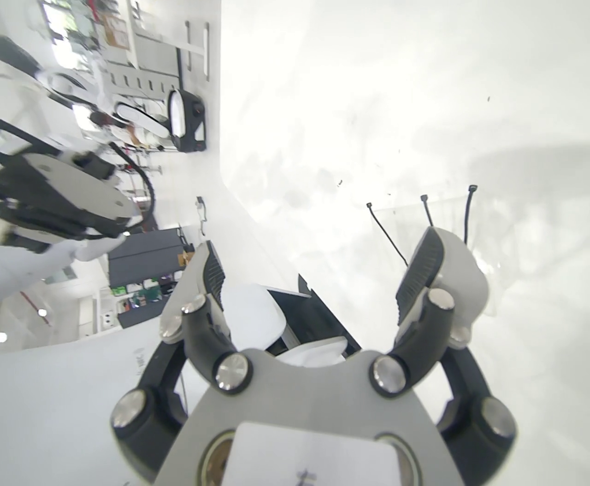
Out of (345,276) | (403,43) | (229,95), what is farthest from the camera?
(229,95)

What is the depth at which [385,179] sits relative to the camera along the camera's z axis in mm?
238

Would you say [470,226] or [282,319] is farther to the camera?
[282,319]

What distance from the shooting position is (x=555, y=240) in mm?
148

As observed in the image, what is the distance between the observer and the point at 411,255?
23.1cm

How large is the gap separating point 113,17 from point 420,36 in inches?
125.45

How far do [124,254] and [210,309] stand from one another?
484.4 cm

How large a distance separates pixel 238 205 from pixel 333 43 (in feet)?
7.44

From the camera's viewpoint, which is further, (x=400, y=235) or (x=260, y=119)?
(x=260, y=119)

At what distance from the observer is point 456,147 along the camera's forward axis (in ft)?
0.60

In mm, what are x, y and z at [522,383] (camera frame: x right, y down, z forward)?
(181, 134, 176)

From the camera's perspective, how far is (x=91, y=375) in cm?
26.8

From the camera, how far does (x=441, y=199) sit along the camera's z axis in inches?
7.82

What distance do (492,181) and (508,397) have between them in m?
0.20

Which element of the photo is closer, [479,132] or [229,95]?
[479,132]

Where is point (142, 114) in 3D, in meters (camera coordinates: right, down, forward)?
(-1.892, -1.256, 2.279)

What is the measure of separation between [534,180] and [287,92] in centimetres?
33.7

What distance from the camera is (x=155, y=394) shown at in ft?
0.20

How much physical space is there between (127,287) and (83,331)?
1754 mm

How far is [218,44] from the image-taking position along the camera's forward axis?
187.3 cm

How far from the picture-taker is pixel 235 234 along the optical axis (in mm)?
2568

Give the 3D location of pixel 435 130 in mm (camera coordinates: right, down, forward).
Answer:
(115, -91, 192)

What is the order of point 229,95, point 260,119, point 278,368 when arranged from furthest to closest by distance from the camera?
point 229,95 → point 260,119 → point 278,368
